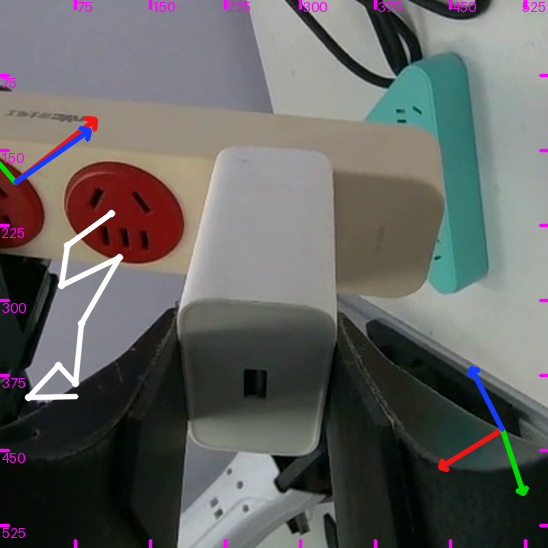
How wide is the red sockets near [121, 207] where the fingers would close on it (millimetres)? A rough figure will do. 36 mm
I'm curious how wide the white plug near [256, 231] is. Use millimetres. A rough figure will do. 30 mm
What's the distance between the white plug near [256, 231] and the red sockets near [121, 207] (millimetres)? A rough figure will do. 60 mm
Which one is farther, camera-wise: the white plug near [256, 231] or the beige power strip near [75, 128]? the beige power strip
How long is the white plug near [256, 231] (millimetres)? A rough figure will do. 76 mm
